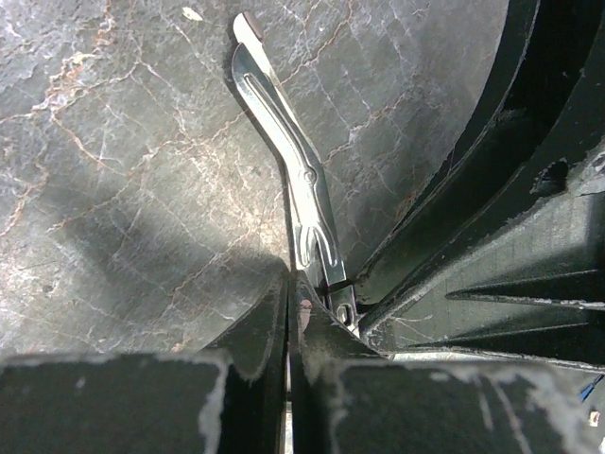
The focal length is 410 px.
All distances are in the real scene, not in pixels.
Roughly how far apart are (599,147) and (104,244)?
13.1 cm

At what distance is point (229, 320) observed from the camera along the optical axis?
5.76 inches

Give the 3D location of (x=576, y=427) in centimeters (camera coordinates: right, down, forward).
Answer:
(2.1, 1.5, 3.1)

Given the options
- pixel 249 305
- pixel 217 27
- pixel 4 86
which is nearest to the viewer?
pixel 4 86

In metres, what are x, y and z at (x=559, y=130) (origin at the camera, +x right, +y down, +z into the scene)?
(0.061, -0.023, 0.098)

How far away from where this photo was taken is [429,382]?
3.3cm

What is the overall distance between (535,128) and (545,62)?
19mm

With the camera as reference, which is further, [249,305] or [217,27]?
[249,305]

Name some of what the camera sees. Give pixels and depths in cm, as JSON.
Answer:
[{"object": "scissors", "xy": [302, 180], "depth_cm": 14.9}]

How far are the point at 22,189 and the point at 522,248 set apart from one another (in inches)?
5.54

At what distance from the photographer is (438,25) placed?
16.5 cm

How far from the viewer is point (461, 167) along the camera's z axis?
137 mm

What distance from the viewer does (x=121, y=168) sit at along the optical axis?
0.401ft

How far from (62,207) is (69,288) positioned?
2.4 cm

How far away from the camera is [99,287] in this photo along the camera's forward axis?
12.5cm

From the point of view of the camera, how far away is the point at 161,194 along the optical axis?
0.422ft

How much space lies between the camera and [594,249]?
0.11m

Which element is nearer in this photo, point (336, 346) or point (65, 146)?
point (336, 346)
